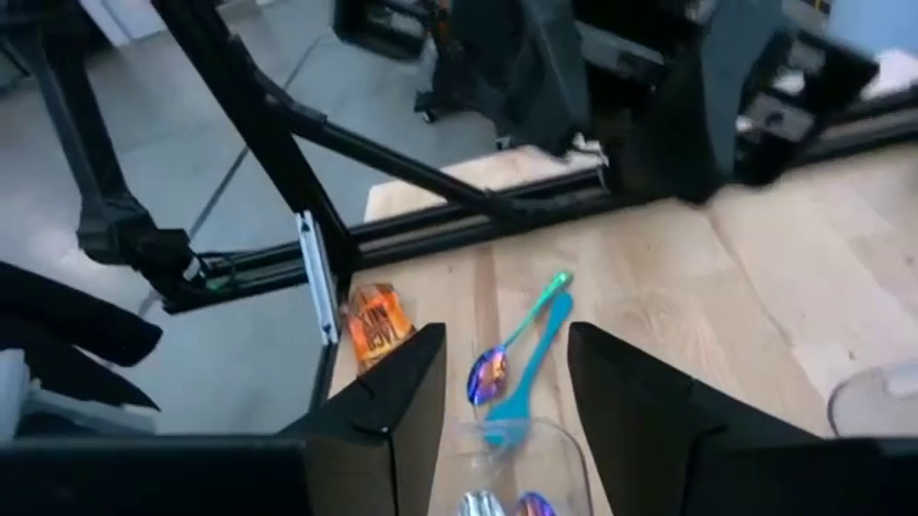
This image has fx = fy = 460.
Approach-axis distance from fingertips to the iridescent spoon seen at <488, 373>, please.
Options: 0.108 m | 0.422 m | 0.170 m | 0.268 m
0.268 m

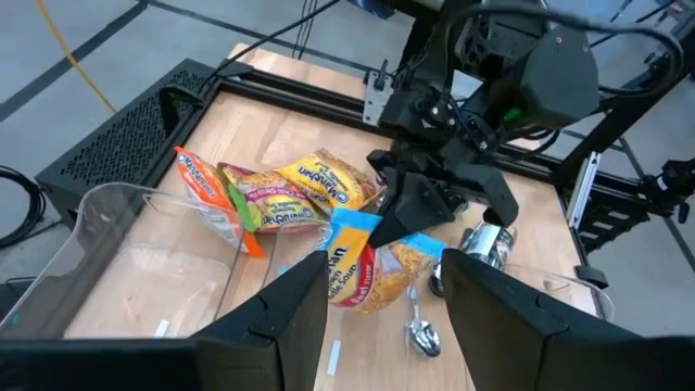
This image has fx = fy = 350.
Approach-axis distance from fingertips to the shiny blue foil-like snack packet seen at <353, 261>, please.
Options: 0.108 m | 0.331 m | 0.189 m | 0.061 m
0.189 m

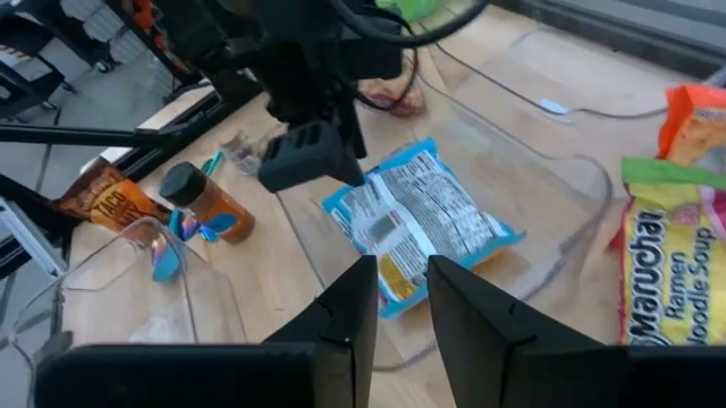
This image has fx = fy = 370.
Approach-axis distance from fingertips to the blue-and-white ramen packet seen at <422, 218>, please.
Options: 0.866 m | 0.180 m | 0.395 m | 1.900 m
0.180 m

